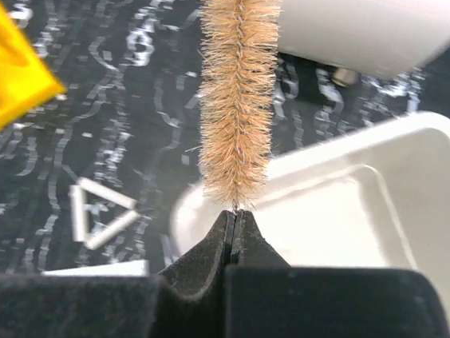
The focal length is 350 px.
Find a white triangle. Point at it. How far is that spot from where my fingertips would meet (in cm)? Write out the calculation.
Where the fingertips would meet: pixel (235, 218), depth ~ 14.9 cm
White triangle: pixel (94, 240), depth ~ 33.1 cm
Forward = object depth - fingertip depth = 33.1 - 14.9 = 18.2 cm
Right of the fingertips ~ -14.5 cm
Down from the fingertips ~ 4.4 cm
Distance = sqrt(forward**2 + right**2 + down**2) = sqrt(18.2**2 + (-14.5)**2 + 4.4**2) = 23.7 cm
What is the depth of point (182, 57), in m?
0.380
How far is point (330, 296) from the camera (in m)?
0.033
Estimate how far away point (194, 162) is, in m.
0.363
